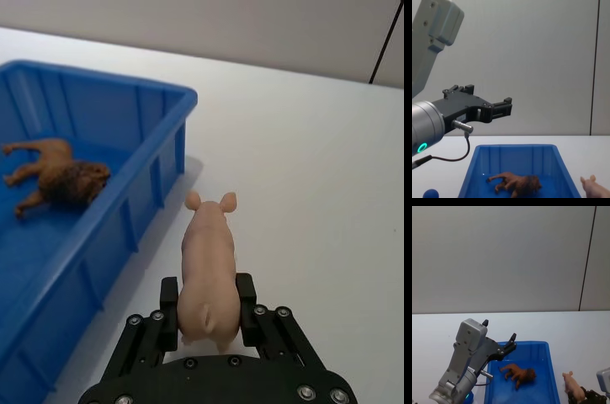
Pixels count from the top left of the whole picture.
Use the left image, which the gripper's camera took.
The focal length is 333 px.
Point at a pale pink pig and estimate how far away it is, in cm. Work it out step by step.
Location: (207, 262)
Edge pixels: (181, 269), (235, 272)
Size in the image = √((235 - 181)² + (272 - 269)²) = 54 px
Real size ≈ 2.7 cm
Distance = focal length × real size / size in the image = 333 × 2.7 / 54 = 16.7 cm
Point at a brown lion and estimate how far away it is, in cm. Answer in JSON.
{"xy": [56, 176], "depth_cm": 24.5}
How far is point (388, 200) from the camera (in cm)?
28.8
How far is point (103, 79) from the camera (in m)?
0.276
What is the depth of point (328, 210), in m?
0.277
